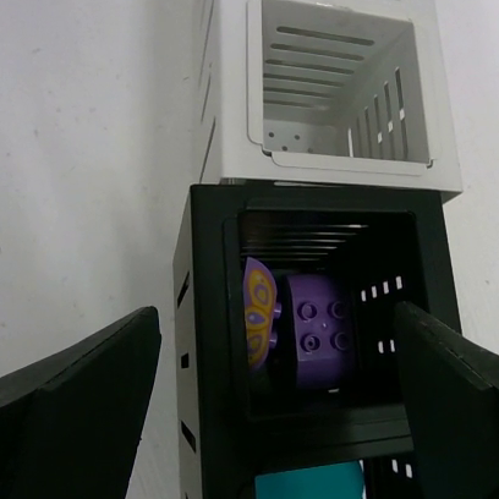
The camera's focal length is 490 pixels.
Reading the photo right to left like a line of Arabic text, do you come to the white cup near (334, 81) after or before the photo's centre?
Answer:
before
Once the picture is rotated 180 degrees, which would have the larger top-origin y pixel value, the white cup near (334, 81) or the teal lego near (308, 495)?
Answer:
the white cup
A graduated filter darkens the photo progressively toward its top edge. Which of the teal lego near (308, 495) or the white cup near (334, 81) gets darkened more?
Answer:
the white cup
